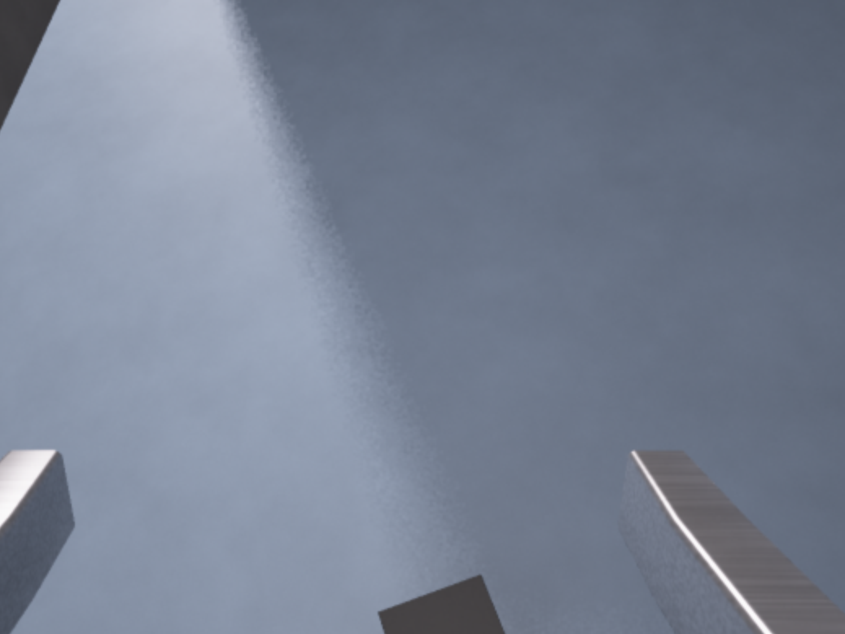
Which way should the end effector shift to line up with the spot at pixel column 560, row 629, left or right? With the gripper as reference, the spot at pixel column 560, row 629 sits to the right.
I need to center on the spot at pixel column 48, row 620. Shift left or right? Aligning the TCP with the spot at pixel column 48, row 620 requires a shift to the left.
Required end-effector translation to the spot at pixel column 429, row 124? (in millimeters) The three-part move needed to put the fingertips on the spot at pixel column 429, row 124 is 49 mm right, 10 mm up and 390 mm forward.
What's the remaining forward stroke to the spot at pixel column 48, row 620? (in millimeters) The axial distance from the jaws to the spot at pixel column 48, row 620 is 157 mm.
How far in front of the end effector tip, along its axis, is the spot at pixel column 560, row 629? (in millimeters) The along-axis distance from the fingertips to the spot at pixel column 560, row 629 works out to 135 mm.
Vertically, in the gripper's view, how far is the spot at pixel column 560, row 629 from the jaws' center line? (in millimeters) Relative to where the jaws point in the wrist view, the spot at pixel column 560, row 629 is 168 mm down.
